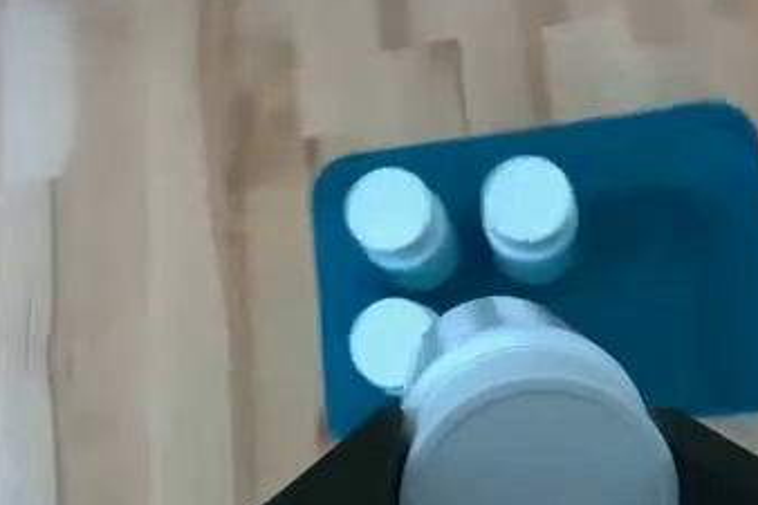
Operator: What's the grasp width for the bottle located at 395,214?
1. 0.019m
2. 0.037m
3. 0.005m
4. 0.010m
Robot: 2
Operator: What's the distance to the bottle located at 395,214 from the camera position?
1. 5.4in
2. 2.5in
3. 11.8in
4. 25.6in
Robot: 3
